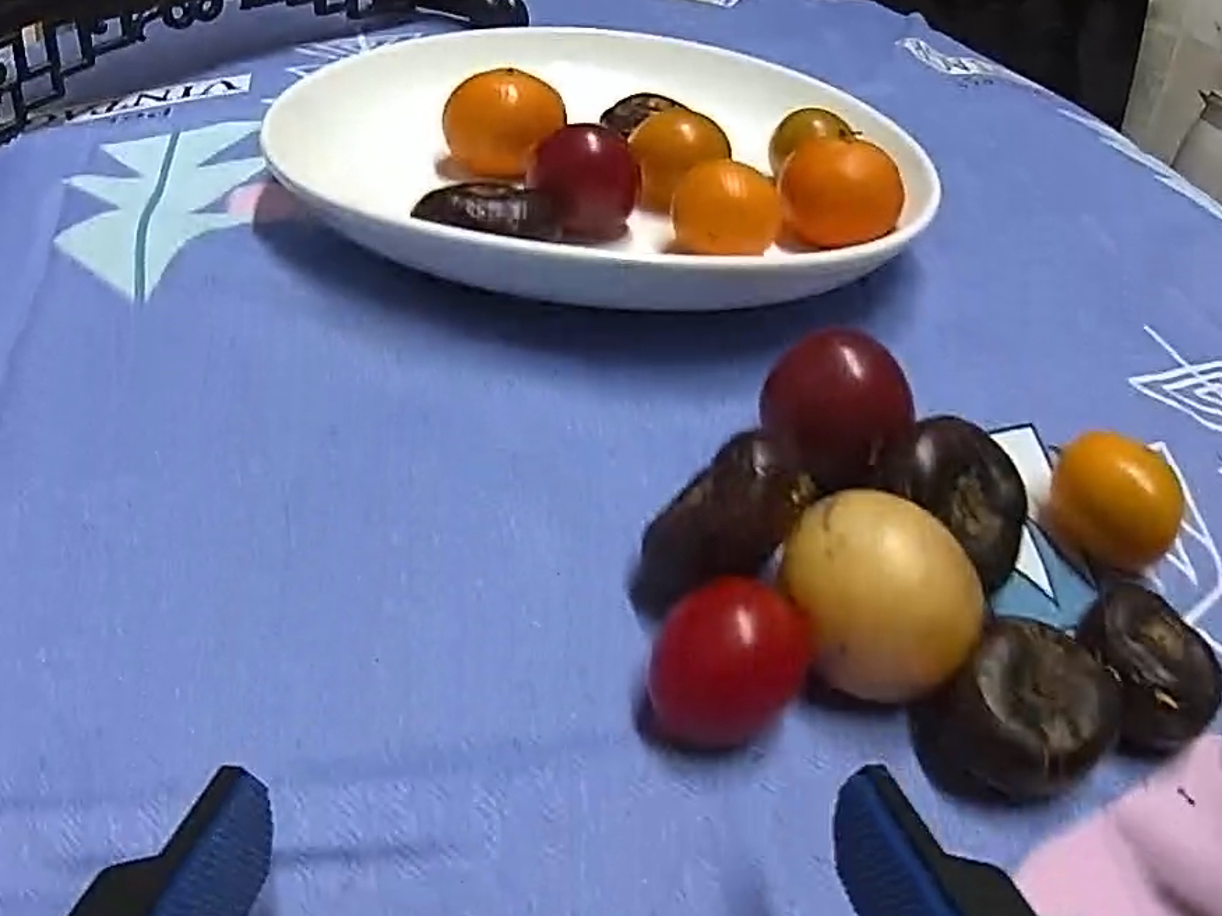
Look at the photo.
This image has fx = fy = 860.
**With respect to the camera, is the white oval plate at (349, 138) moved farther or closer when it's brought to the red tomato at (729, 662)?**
Closer.

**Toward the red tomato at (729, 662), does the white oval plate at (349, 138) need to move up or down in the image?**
Down.

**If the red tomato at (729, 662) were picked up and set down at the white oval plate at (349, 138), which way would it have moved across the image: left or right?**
Left.

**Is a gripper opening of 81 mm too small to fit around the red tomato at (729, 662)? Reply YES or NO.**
NO.

